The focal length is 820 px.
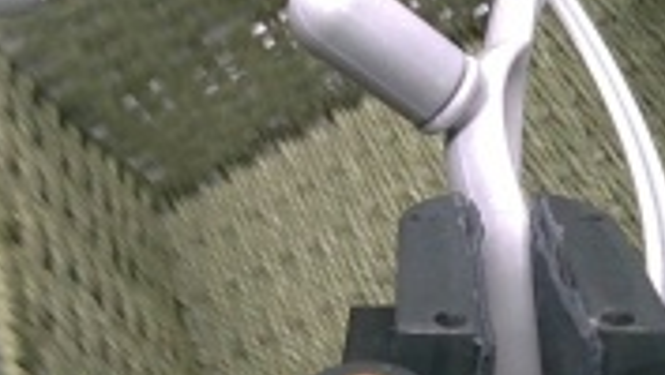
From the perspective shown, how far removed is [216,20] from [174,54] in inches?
0.77

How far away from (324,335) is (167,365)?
55 mm

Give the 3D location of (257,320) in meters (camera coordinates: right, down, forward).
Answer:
(-0.026, 0.048, 0.297)

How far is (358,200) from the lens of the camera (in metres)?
0.31

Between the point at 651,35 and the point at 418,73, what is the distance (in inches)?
8.93

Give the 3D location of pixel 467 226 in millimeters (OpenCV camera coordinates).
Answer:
(17, 5, 102)

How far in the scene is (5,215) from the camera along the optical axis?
213 mm

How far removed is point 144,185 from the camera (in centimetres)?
32.9

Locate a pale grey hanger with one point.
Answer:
(505, 144)

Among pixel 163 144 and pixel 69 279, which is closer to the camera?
pixel 69 279

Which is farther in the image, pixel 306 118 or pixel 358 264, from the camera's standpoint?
pixel 306 118

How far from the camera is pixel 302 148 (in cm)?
33.2

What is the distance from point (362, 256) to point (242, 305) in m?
0.05

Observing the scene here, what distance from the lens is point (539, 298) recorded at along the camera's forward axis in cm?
9.4

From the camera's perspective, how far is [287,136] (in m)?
0.34

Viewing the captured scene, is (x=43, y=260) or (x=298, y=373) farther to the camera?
(x=298, y=373)

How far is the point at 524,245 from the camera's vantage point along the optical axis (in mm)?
105

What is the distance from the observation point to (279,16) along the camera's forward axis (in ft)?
1.00
